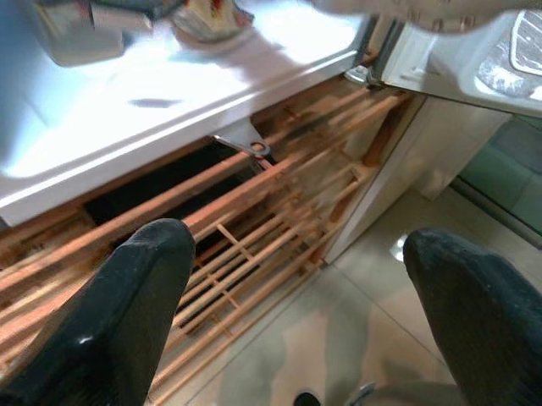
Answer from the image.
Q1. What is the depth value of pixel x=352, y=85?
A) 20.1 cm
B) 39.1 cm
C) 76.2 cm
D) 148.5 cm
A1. B) 39.1 cm

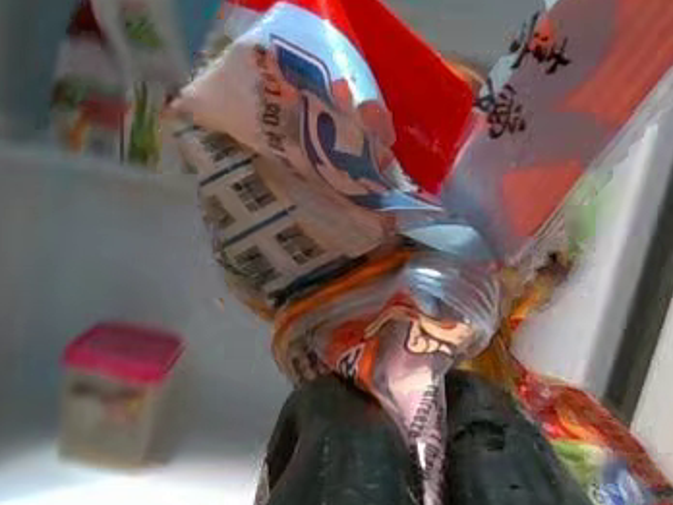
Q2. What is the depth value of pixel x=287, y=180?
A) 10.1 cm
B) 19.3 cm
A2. A) 10.1 cm

